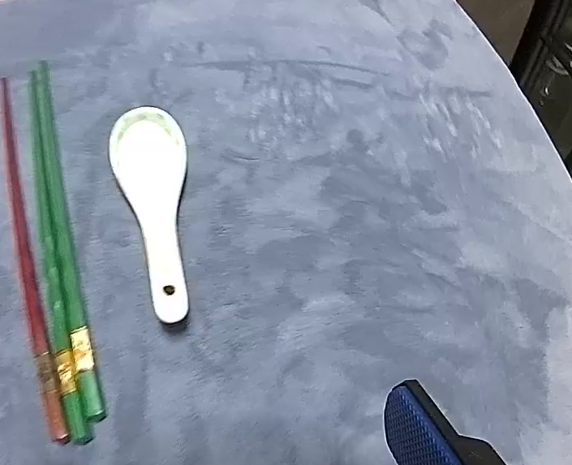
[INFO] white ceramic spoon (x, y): column 152, row 193
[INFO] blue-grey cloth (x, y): column 343, row 161
